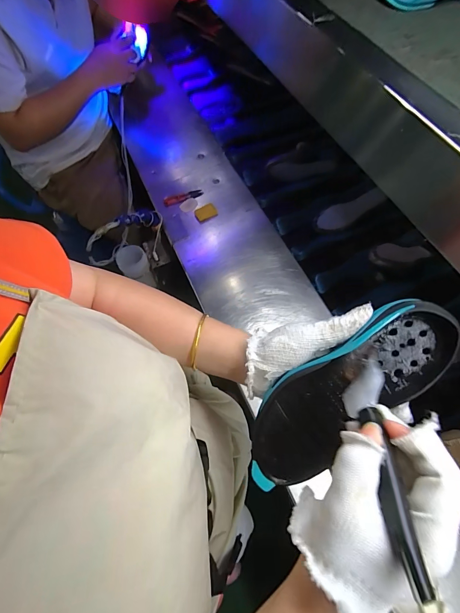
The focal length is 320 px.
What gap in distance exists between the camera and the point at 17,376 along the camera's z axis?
0.569ft

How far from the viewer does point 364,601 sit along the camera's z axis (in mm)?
177

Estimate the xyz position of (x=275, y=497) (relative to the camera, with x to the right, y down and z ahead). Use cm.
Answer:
(11.7, 47.7, 81.1)

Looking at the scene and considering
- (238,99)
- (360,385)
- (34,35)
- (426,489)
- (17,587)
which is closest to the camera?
(17,587)

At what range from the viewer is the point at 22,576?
0.479 feet

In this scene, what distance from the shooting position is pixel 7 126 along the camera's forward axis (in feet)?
2.605

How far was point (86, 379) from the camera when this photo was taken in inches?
7.71

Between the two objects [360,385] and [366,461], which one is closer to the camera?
[366,461]

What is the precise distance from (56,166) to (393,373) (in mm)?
1106

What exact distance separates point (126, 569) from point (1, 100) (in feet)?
3.119

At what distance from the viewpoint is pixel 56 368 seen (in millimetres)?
188

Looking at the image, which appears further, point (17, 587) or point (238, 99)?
point (238, 99)

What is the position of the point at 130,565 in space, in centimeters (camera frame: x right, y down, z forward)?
(-5.3, 14.0, 18.0)

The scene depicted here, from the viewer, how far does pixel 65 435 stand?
0.568 ft

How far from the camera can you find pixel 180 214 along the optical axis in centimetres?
81.3

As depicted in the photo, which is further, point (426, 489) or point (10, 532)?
point (426, 489)

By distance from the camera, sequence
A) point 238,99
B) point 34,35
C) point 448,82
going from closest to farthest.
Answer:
point 448,82, point 34,35, point 238,99

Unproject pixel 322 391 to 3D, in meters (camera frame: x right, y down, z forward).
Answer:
(0.087, 0.078, 0.293)

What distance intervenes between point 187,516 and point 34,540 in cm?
10.3

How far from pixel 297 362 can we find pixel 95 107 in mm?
950

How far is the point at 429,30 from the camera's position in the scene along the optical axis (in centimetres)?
36.6

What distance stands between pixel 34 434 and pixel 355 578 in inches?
7.44

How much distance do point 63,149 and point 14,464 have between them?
1.048 m
